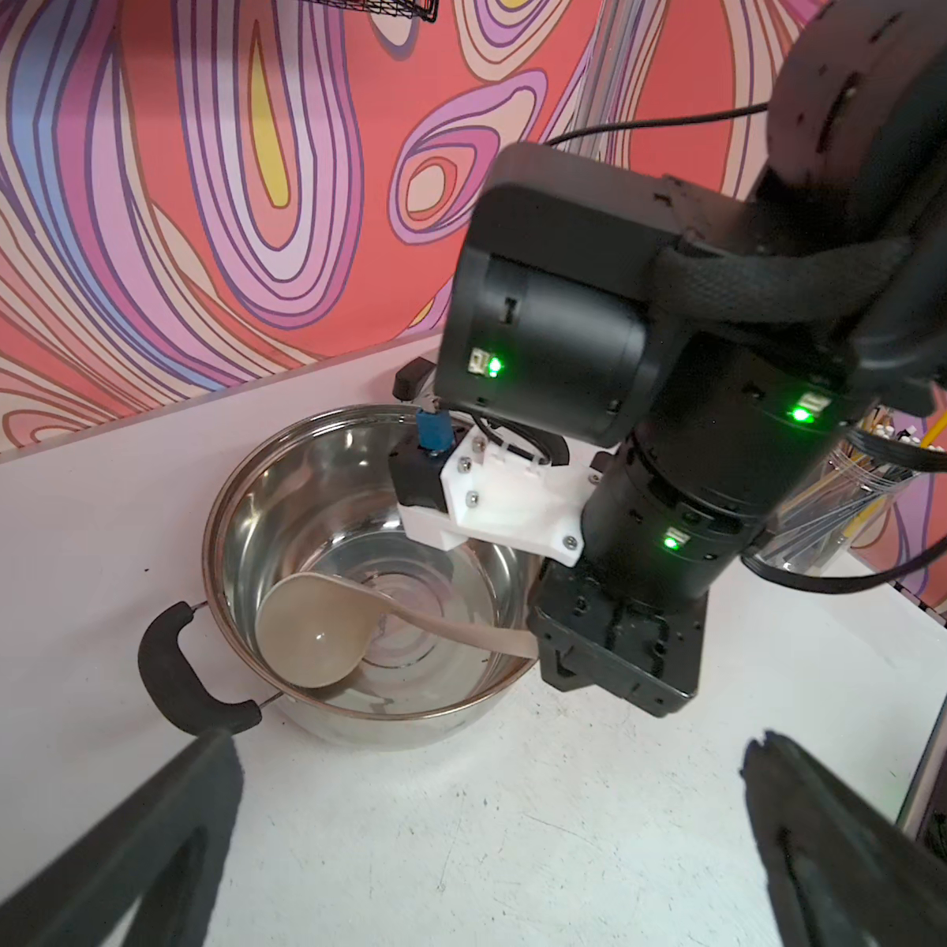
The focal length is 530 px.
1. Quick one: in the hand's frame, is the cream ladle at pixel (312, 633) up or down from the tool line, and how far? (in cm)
down by 18.0 cm
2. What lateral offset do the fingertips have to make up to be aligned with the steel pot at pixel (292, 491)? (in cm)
left by 16.4 cm
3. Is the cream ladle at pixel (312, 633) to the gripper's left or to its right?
left
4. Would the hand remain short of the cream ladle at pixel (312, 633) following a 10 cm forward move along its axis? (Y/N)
Y
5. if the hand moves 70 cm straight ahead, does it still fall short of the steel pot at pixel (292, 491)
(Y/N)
N
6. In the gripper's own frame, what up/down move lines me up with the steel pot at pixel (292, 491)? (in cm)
down by 12.4 cm
